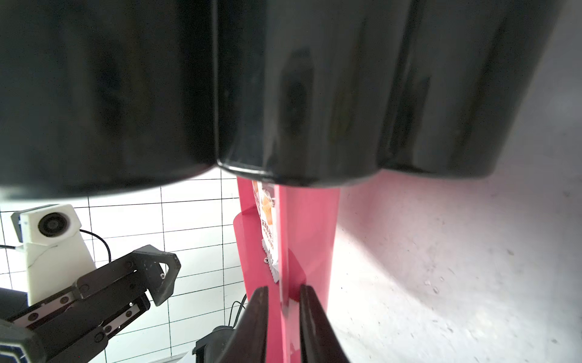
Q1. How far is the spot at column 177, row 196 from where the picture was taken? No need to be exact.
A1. 59 centimeters

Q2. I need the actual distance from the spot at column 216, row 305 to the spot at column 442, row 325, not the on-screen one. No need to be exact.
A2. 70 centimeters

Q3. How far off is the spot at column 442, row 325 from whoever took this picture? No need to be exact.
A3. 12 centimeters

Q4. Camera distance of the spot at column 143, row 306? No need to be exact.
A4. 22 centimeters

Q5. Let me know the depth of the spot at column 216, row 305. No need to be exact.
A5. 67 centimeters

